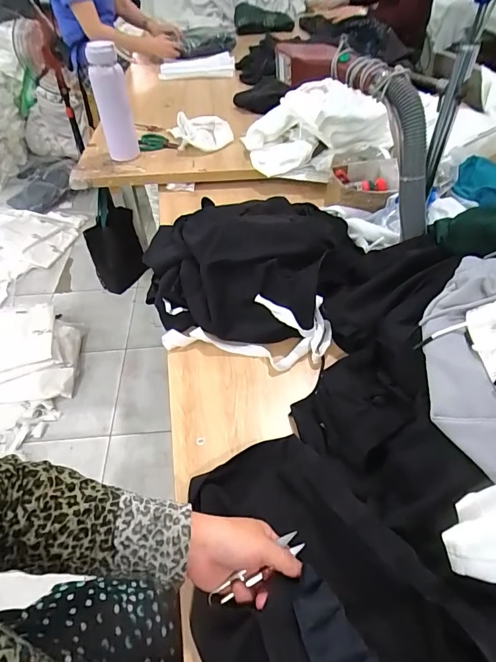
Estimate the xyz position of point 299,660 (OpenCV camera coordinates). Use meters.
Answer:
(0.044, 0.280, 0.336)

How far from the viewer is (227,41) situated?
1981 millimetres

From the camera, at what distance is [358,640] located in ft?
1.20

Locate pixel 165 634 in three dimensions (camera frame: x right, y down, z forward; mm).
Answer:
(-99, 361, 471)

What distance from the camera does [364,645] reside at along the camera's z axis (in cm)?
36.3

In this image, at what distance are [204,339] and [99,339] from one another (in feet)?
3.69

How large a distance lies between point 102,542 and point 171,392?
0.849 ft

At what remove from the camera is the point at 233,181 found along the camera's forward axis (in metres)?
1.03

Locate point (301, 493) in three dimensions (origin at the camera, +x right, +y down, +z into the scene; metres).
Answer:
(0.063, 0.192, 0.467)

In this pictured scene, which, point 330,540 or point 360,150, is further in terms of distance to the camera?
point 360,150

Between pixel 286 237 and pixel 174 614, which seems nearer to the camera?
pixel 174 614

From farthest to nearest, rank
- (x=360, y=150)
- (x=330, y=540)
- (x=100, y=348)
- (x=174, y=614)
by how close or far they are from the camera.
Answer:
(x=100, y=348), (x=360, y=150), (x=174, y=614), (x=330, y=540)

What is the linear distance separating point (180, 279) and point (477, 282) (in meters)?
0.46

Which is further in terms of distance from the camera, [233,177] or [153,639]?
[233,177]

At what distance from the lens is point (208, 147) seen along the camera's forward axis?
3.738ft

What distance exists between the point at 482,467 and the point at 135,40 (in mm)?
2261

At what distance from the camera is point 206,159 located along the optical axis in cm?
107.4

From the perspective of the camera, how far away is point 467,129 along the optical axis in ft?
3.26

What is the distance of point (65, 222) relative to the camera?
2.22 m

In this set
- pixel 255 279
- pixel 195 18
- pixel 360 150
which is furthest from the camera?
pixel 195 18

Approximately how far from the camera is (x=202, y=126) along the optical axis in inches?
45.85

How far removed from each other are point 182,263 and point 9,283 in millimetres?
1533

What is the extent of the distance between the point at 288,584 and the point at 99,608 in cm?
23.1
